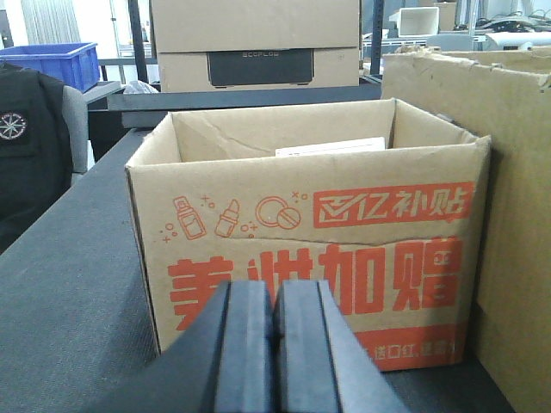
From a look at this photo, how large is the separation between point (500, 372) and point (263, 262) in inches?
6.79

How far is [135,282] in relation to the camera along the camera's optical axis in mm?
418

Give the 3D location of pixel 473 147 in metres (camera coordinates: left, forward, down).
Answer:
(-0.123, 0.252, -0.024)

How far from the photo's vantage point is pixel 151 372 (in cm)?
7.1

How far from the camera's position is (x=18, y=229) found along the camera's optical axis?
3.375ft

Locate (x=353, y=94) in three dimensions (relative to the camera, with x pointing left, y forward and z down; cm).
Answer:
(-20.7, 99.5, -21.8)

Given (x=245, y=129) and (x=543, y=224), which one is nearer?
(x=543, y=224)

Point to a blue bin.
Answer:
(57, 60)

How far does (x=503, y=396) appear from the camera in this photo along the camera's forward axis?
278mm

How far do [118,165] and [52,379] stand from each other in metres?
0.52

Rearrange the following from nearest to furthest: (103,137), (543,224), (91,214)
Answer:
(543,224)
(91,214)
(103,137)

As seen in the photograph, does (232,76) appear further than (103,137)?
No

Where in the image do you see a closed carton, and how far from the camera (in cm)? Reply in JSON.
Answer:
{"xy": [254, 42], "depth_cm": 99.4}

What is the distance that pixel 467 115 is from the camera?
29.6 cm

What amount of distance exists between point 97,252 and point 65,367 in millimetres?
178

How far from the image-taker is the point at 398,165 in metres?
0.25

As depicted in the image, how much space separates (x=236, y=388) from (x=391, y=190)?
8.13 inches

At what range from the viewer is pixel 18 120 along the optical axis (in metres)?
1.03

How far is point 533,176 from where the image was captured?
0.766ft

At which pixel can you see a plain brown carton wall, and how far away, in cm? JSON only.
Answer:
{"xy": [517, 214], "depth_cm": 24.8}
